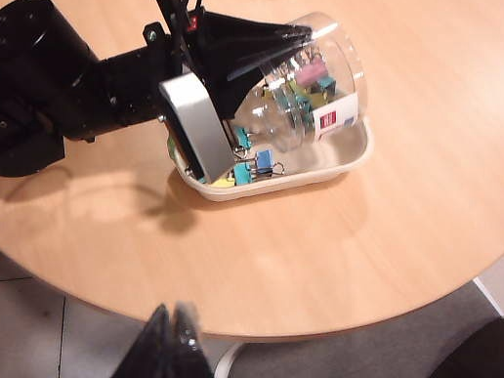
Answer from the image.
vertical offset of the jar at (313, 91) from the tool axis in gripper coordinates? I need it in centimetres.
Down 6.0 centimetres.
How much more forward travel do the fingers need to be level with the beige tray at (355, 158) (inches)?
11.4 inches.
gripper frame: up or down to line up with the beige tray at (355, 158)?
Down.
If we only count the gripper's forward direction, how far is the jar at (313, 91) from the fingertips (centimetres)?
24.4 centimetres.
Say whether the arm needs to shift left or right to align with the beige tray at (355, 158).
Right.
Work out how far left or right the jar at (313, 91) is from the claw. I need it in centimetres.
Right 8.2 centimetres.
